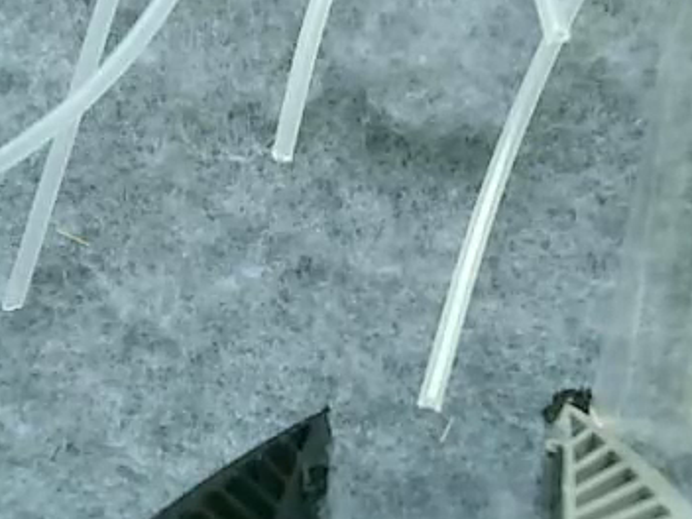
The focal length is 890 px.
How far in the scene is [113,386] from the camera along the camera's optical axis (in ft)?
0.466

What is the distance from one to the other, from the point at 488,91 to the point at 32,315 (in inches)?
3.20

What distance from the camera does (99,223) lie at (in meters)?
0.145

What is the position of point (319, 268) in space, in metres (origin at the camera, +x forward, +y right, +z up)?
(0.138, -0.004, -0.001)

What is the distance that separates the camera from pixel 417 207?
137mm

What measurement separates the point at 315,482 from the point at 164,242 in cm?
4.6

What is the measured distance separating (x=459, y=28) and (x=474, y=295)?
4.1cm

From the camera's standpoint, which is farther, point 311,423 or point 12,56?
point 12,56

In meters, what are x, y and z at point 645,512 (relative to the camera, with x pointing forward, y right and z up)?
(0.102, 0.035, -0.030)

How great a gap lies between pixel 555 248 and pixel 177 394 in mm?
63

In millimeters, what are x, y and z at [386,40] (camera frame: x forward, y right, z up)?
(140, 6, 34)

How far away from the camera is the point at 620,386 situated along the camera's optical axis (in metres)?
0.129

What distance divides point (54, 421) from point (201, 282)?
3.3 centimetres

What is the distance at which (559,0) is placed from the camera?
0.136 m

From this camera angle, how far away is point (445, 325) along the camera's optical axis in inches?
5.29

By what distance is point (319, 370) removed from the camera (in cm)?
13.7

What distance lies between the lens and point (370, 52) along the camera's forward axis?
5.51 inches

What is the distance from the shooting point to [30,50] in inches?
5.92

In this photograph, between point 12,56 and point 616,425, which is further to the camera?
point 12,56

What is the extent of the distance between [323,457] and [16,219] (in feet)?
0.214
